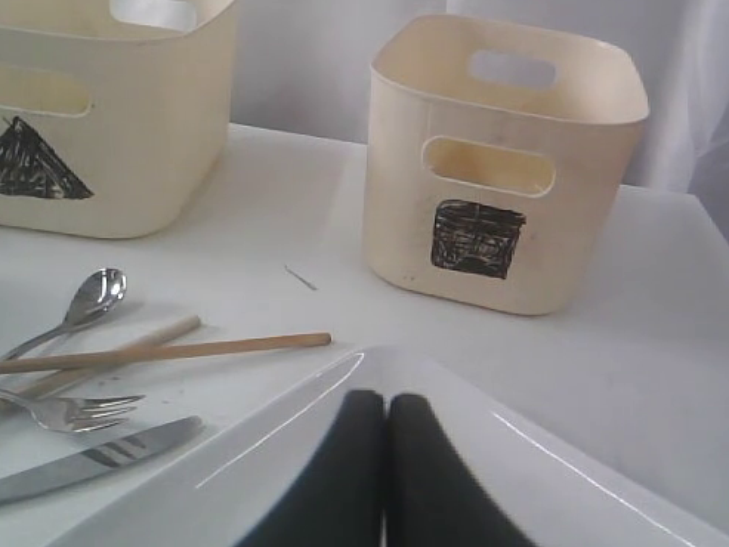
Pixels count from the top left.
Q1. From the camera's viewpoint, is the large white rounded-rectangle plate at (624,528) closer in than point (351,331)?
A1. Yes

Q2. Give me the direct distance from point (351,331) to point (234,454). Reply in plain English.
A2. The vector from point (351,331) to point (234,454) has a length of 12.7 centimetres.

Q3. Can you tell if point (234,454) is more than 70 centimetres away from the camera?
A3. No

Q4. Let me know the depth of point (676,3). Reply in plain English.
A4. Measured from the camera, point (676,3) is 68.4 centimetres away.

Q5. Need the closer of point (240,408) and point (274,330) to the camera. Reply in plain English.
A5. Between point (240,408) and point (274,330), the one more in the foreground is point (240,408).

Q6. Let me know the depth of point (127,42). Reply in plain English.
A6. Point (127,42) sits 43.5 centimetres from the camera.

